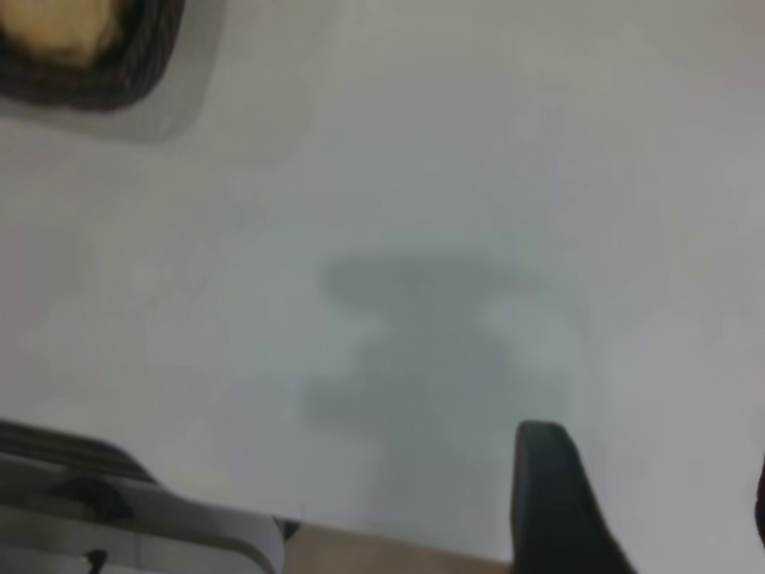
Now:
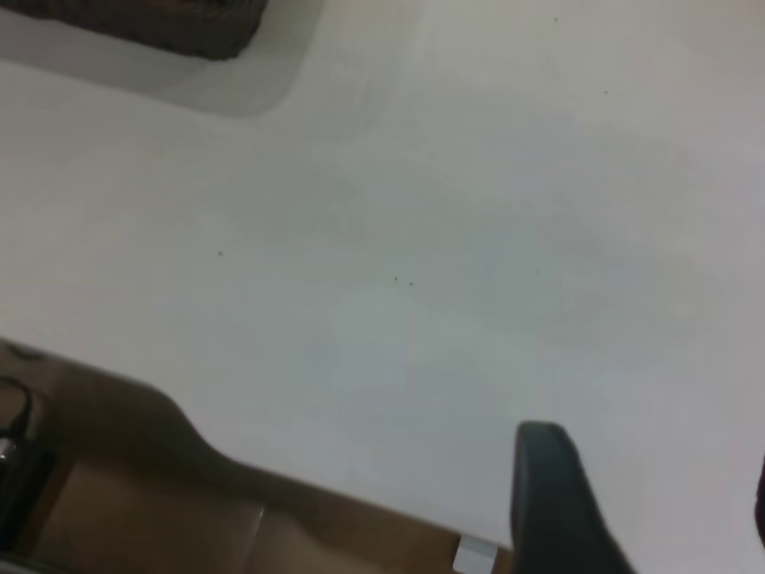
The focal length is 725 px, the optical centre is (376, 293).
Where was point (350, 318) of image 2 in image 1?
[291, 362]
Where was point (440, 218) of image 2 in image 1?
[374, 248]
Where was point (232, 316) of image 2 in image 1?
[175, 370]
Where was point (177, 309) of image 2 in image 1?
[118, 367]
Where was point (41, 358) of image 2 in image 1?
out of view
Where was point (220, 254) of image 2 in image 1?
[153, 305]
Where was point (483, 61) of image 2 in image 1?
[414, 56]
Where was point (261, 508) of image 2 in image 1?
hidden
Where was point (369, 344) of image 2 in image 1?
[312, 386]
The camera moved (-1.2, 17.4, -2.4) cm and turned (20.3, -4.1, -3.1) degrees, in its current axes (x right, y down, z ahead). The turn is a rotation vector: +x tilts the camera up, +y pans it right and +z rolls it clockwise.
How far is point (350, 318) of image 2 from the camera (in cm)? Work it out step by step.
Match in image 1: (291, 362)
Lens distortion: small
Corrected for the turn = (291, 362) rotated by (-20.3, 4.1, 3.1) degrees = (326, 637)
Parallax in y = 637 − 318 = 319 px
Pixels from centre = 637 − 293 = 344 px
Depth = (focal length × move down − pixels from centre × move ahead) / parallax = (725 × 17.4 − 344 × (-2.4)) / 319 = (12615 − (-825.6)) / 319 = 13440.6 / 319 = 42.1 cm
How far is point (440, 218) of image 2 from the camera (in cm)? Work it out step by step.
Match in image 1: (374, 248)
Lens distortion: small
Corrected for the turn = (374, 248) rotated by (-20.3, 4.1, 3.1) degrees = (423, 513)
Parallax in y = 513 − 218 = 295 px
Pixels from centre = 513 − 293 = 220 px
Depth = (focal length × move down − pixels from centre × move ahead) / parallax = (725 × 17.4 − 220 × (-2.4)) / 295 = (12615 − (-528)) / 295 = 13143 / 295 = 44.6 cm
